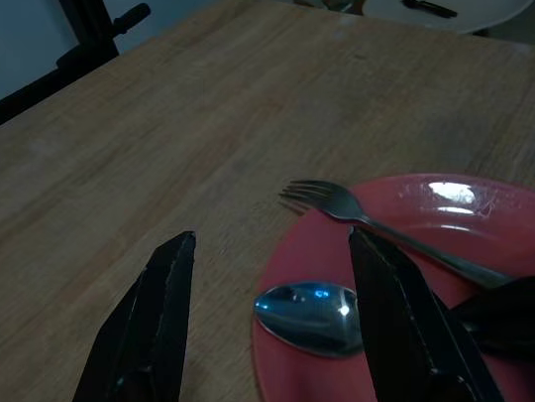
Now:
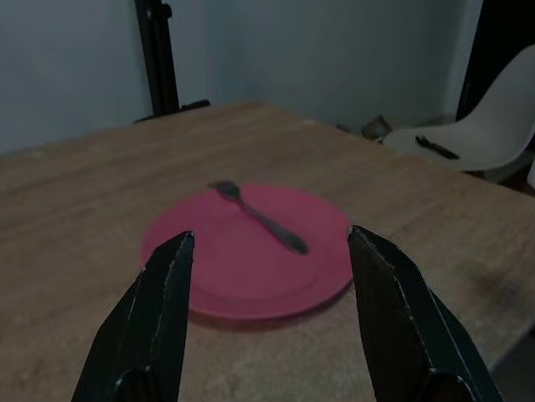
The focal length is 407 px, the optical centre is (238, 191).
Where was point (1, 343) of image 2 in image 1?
out of view
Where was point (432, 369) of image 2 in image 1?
on the gripper
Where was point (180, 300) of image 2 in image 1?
on the gripper
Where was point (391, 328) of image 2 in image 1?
on the gripper
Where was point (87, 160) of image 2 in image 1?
[39, 178]
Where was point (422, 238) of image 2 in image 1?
out of view
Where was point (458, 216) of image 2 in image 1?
out of view
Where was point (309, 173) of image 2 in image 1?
[418, 122]
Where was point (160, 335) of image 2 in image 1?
on the gripper
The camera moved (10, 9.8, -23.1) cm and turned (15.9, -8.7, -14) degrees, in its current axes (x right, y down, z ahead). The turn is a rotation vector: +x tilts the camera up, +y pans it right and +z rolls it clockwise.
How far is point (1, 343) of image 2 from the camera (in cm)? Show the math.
Same point in image 1: out of view, so can't triangulate
Depth: about 29.9 cm
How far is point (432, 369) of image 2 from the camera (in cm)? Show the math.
Same point in image 1: it moves with the camera, so can't triangulate
Depth: about 6.5 cm
